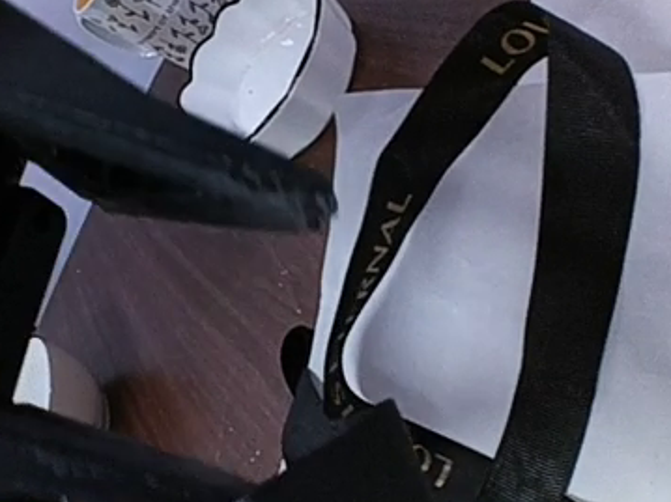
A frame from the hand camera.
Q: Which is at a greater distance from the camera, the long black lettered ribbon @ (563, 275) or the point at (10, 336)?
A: the long black lettered ribbon @ (563, 275)
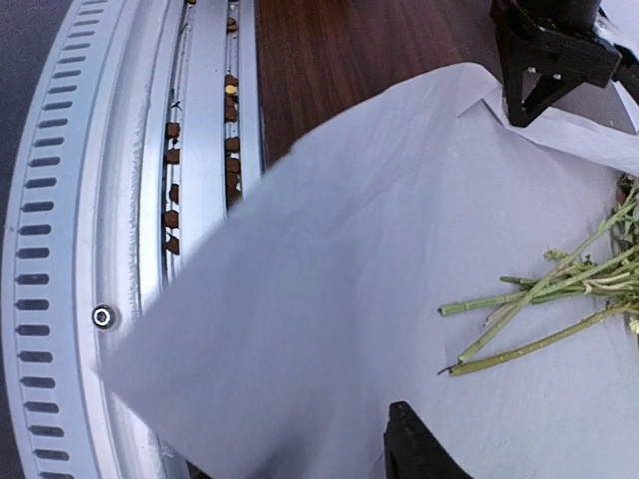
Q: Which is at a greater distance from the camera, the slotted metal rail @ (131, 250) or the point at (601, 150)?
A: the point at (601, 150)
